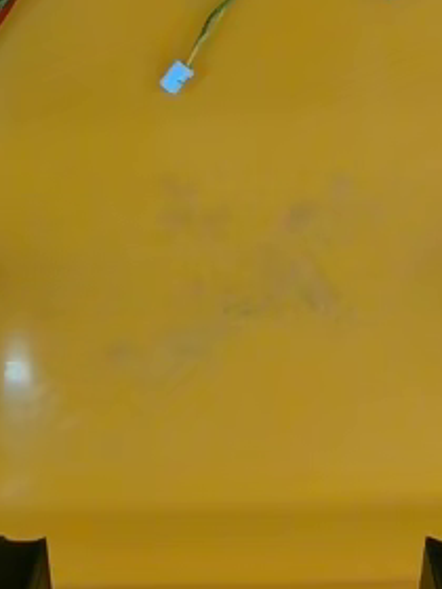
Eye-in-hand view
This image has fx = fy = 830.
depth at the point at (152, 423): 11.1 in.
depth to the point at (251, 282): 9.9 in.
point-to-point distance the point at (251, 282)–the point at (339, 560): 4.8 in.
